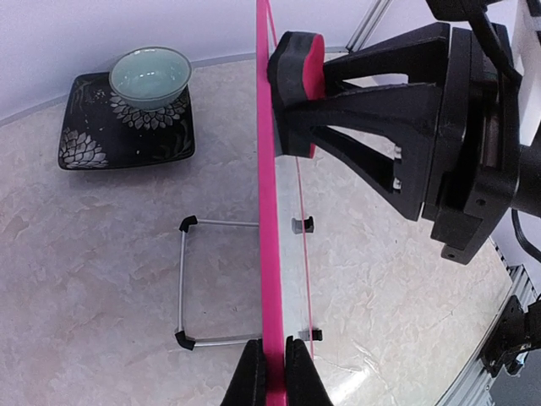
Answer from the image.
As seen in the photo, from the black patterned plate at pixel [107, 134] the gripper is off to the right.
To get to the spot where the black patterned plate at pixel [107, 134] is, the light blue cup at pixel [149, 76] should go, by the camera's axes, 2 inches to the left, 4 inches down and 1 inch back.
